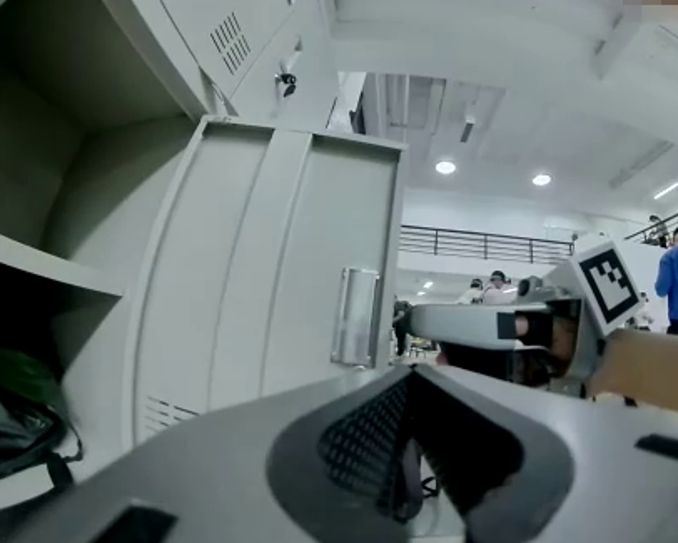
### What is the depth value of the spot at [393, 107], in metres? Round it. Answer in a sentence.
The spot at [393, 107] lies at roughly 4.01 m from the camera.

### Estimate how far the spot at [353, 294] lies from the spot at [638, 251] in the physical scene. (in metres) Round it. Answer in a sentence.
The actual distance between the spot at [638, 251] and the spot at [353, 294] is close to 7.28 m.

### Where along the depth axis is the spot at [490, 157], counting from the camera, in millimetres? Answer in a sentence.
The spot at [490, 157] has a depth from the camera of 4462 mm.

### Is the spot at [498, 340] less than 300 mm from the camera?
yes

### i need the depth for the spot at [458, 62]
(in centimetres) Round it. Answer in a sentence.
The range from the camera to the spot at [458, 62] is 106 cm.

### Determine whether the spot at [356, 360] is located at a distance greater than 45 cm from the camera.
no

